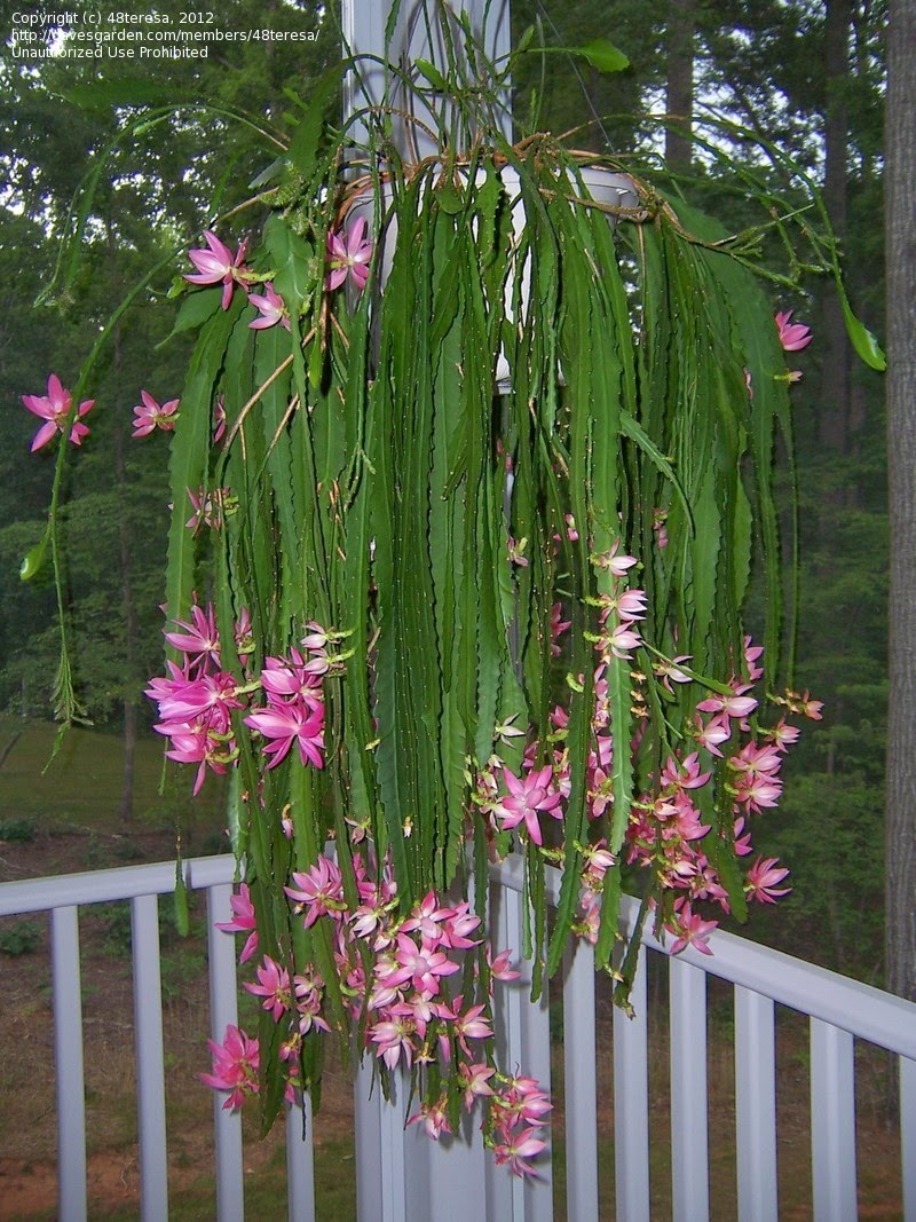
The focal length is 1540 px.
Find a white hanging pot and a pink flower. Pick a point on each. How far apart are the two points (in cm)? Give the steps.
White hanging pot: pixel (512, 184), depth ≈ 135.5 cm
Pink flower: pixel (234, 1067), depth ≈ 145.5 cm
Difference across the image ≈ 84.8 cm
Depth difference = 145.5 − 135.5 = 10.0 cm
Distance = √(difference across the image² + depth difference²) = √(84.8² + 10.0²) = 85.4 cm
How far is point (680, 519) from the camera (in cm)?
127.7
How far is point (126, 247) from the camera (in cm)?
177.7
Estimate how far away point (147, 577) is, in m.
1.83
